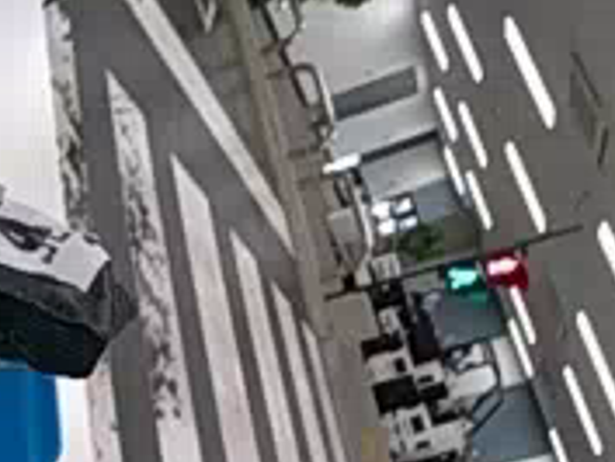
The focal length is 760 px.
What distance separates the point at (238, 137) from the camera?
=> 20.5 feet
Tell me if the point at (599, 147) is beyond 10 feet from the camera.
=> yes
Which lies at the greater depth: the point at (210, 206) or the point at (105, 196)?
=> the point at (210, 206)
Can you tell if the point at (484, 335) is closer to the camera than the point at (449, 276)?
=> no
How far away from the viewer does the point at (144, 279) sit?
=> 9.7 feet
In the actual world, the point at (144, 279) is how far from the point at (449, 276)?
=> 15.2 feet
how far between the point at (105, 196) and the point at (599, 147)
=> 14.4 feet
